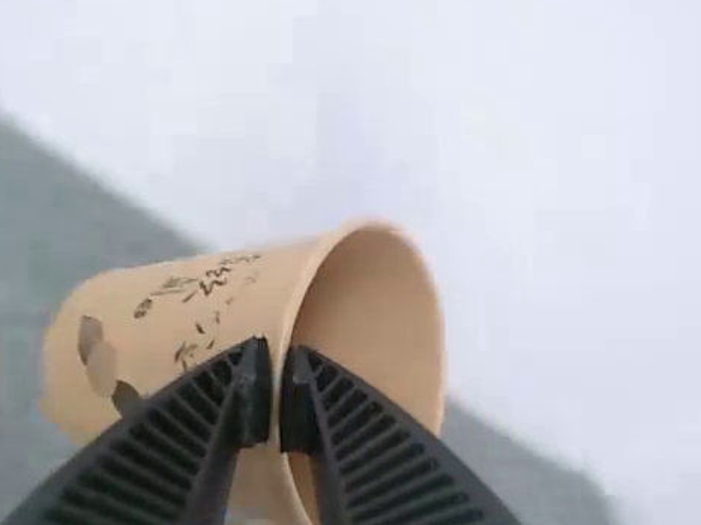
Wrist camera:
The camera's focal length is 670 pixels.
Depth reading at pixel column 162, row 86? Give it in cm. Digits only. 47.7
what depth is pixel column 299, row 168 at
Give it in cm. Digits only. 50.1
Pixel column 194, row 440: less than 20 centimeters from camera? Yes
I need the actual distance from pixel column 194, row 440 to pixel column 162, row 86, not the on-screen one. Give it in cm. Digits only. 42.2
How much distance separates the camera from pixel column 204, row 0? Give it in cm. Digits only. 43.0
